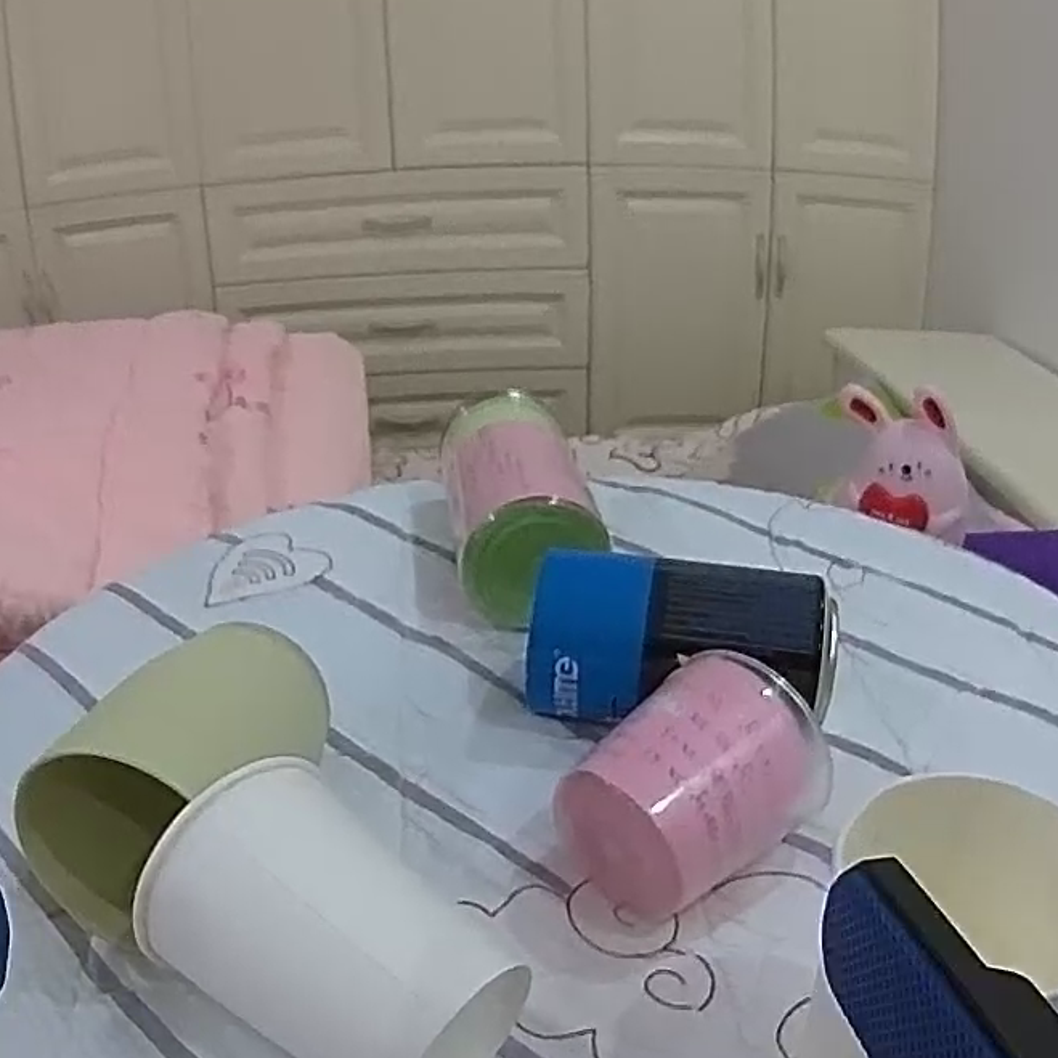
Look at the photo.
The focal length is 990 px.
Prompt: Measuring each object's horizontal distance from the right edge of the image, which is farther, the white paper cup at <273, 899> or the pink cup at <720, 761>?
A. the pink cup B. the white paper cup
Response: B

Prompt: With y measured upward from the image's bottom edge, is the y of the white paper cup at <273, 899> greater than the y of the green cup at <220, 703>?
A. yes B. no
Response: B

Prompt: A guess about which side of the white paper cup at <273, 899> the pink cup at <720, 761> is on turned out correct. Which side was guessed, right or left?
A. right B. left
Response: A

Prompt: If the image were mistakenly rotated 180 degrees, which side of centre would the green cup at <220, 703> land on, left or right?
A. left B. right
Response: B

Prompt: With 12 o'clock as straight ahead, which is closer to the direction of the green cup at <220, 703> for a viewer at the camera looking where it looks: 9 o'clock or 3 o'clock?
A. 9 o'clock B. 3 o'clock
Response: A

